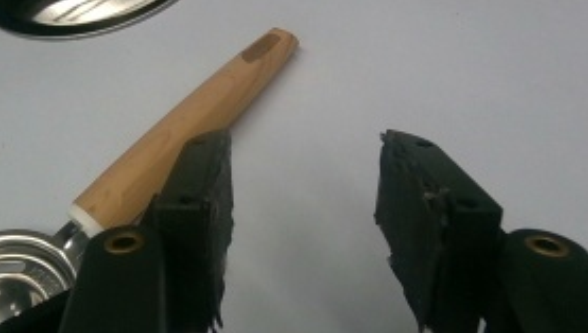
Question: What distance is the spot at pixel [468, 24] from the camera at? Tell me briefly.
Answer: It's about 224 mm away.

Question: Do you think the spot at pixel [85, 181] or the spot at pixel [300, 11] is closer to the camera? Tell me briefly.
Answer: The closer one is the spot at pixel [85, 181].

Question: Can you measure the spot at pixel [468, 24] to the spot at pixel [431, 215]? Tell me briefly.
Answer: Approximately 174 mm.

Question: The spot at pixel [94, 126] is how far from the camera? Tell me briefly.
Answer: Approximately 201 mm.

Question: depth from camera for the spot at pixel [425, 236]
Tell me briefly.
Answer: About 81 mm from the camera.

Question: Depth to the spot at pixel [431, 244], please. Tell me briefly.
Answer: Around 79 mm.

